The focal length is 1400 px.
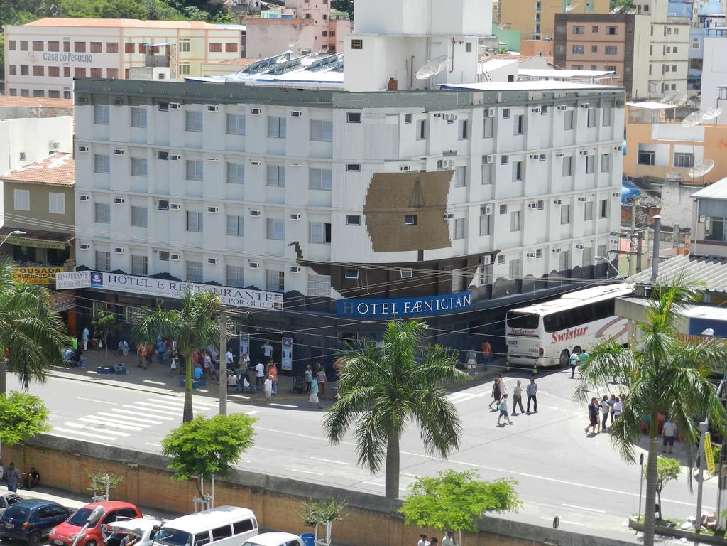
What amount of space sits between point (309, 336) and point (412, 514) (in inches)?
1098

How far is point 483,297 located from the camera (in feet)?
233

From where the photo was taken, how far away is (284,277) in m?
68.4

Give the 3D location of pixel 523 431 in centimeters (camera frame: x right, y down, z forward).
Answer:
(663, 654, 5788)

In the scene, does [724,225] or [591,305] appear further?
[591,305]

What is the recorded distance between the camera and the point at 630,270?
70125 mm

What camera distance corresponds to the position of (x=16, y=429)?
4881cm

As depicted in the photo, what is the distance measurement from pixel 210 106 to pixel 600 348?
119ft

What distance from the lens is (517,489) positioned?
4947cm

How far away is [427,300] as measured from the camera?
2616 inches

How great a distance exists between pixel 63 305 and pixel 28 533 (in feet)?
97.9

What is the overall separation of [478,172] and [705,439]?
1153 inches

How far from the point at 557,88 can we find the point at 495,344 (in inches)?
546

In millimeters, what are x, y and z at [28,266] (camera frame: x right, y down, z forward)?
(-18023, -363, 75250)

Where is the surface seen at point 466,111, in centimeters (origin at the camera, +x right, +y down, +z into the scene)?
(508, -795, 6875)

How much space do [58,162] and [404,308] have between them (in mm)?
24090

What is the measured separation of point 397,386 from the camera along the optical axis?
1694 inches

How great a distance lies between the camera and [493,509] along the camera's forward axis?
3978 centimetres

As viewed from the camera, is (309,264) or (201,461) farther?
(309,264)

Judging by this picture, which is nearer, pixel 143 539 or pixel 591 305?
pixel 143 539

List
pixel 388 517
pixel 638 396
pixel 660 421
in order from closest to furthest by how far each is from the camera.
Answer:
pixel 638 396 → pixel 388 517 → pixel 660 421

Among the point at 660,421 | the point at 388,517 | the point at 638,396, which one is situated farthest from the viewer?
the point at 660,421

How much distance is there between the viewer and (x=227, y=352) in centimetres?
6931
